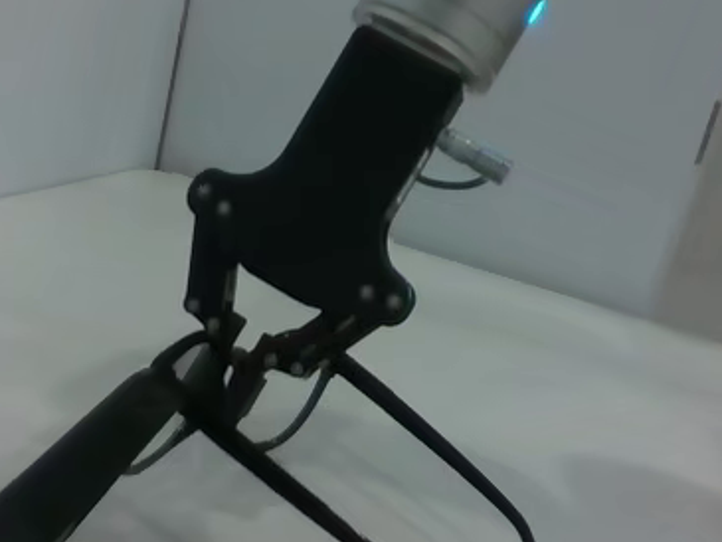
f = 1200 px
Looking at this photo, would you say point column 457, row 370 is nearer to the camera than point column 477, row 281? yes
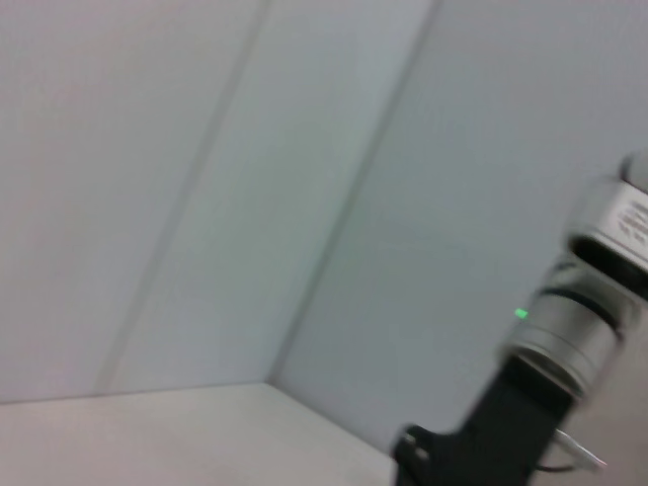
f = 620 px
Looking at this photo, would you say point column 559, row 237 is nearer to the camera than point column 52, row 112? no
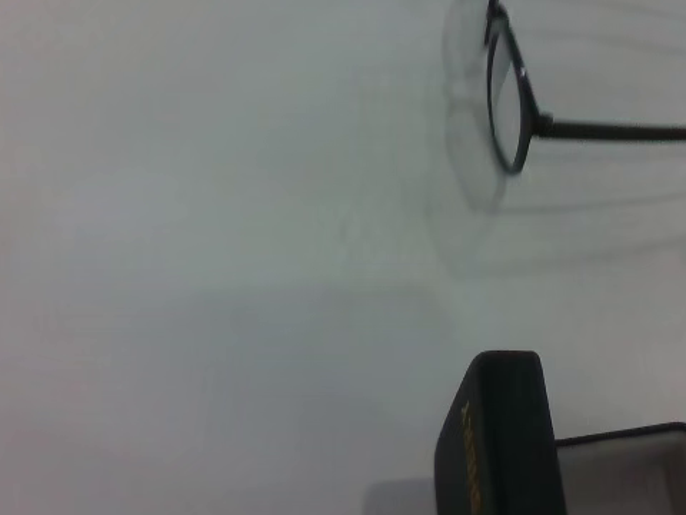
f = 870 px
Looking at this photo, would you say point column 623, row 159 is nearer to the camera than point column 622, row 389? no
